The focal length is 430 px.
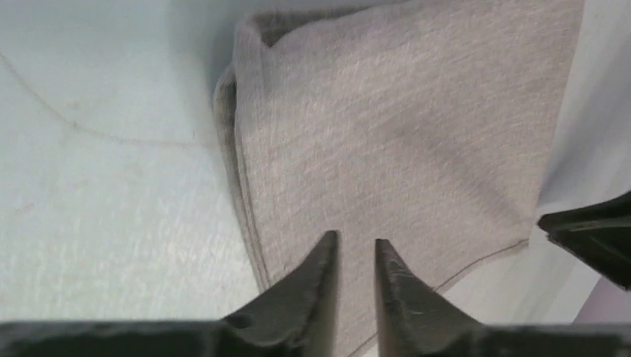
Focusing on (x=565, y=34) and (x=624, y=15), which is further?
(x=624, y=15)

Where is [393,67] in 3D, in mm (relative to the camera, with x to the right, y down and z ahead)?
(40, -56, 216)

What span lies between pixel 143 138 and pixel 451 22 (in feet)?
0.525

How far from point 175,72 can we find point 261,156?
0.053m

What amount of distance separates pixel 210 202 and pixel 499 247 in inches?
11.39

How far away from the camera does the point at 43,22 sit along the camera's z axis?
0.135 m

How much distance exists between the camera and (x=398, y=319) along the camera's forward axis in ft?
0.247

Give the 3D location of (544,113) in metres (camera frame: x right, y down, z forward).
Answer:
(0.180, -0.051, 0.320)

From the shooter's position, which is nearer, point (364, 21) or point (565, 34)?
point (364, 21)

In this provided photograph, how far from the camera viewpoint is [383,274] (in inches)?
4.10

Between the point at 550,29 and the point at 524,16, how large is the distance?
32 mm

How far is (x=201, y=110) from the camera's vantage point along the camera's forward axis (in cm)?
17.3

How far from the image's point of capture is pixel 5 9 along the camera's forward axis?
0.129 meters

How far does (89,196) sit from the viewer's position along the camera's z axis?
6.46 inches

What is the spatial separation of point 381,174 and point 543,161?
0.189 m

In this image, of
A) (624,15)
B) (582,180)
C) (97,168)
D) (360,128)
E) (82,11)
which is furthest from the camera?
(582,180)

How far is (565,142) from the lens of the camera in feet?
1.255

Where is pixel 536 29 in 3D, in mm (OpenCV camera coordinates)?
(142, -96, 263)

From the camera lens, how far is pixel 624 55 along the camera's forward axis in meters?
0.373

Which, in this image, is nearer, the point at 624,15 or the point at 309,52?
the point at 309,52

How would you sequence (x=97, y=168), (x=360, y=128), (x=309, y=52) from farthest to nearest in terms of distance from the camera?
(x=360, y=128)
(x=309, y=52)
(x=97, y=168)

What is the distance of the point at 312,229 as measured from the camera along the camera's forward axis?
23.8 centimetres

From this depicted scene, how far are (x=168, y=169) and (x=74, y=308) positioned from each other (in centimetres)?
6.9
